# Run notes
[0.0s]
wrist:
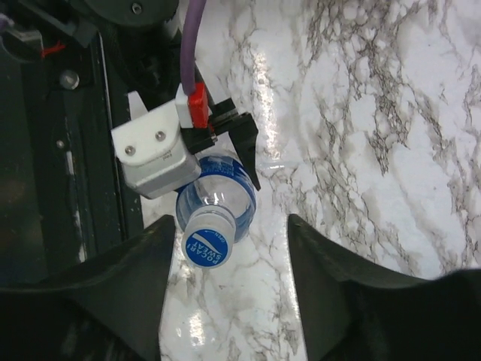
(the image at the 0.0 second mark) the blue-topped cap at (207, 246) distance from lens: 16.7 cm
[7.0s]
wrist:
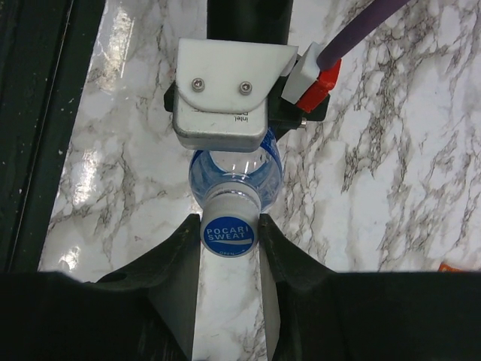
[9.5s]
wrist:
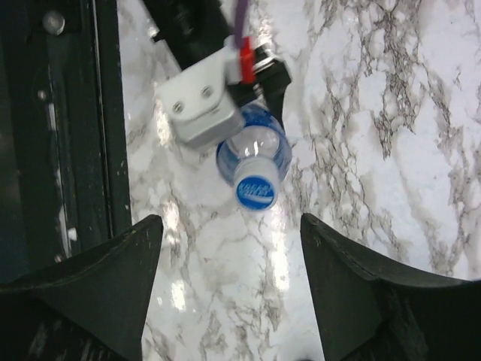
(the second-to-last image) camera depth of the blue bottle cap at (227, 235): 14.0 cm
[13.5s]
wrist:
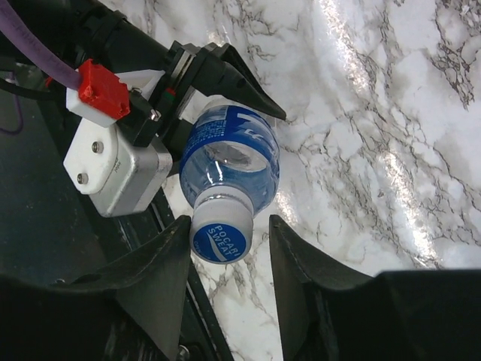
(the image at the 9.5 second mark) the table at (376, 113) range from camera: 42.5 cm
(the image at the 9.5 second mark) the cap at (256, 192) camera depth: 18.6 cm
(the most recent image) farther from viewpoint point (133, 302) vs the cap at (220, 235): The cap at (220, 235)
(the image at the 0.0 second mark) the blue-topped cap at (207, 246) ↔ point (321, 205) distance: 31.8 cm
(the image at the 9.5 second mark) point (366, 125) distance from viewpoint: 42.7 cm
